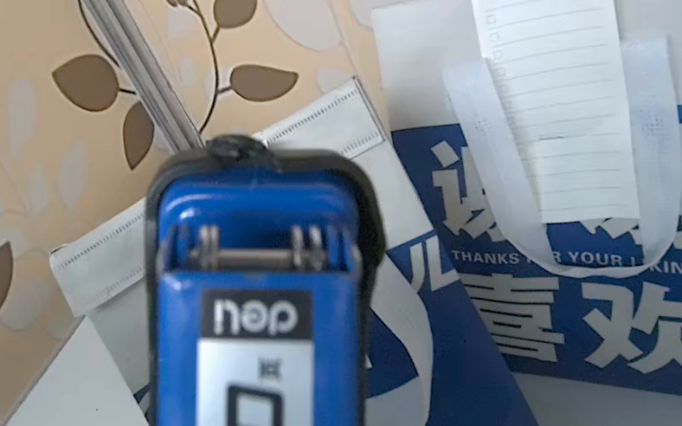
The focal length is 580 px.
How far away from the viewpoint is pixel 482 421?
1.213 feet

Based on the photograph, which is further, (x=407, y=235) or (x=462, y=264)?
(x=462, y=264)

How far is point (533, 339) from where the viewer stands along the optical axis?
1.429 ft

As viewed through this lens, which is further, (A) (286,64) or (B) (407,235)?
(A) (286,64)

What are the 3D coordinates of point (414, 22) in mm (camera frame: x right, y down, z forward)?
(43, -111, 363)

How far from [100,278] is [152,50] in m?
0.51

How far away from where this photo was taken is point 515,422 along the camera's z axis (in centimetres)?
36.7

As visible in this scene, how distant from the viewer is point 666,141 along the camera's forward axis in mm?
346

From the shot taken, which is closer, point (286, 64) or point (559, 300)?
point (559, 300)

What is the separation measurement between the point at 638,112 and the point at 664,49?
3.4 cm

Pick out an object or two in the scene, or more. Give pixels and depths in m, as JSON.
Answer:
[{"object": "receipt", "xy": [562, 106], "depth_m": 0.362}, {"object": "blue stapler", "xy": [254, 375], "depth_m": 0.063}, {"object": "blue-and-white bag", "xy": [661, 323], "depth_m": 0.396}]

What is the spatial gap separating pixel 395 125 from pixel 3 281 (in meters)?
0.53

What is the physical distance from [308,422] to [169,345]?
0.02 m

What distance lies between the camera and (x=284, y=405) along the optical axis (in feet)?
0.21

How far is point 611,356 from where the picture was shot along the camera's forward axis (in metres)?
0.42

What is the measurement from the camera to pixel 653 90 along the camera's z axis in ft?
1.11

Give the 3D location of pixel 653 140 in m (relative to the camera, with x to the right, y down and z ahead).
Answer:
(0.166, -0.039, 0.348)

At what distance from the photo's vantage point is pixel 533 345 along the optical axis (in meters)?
0.44
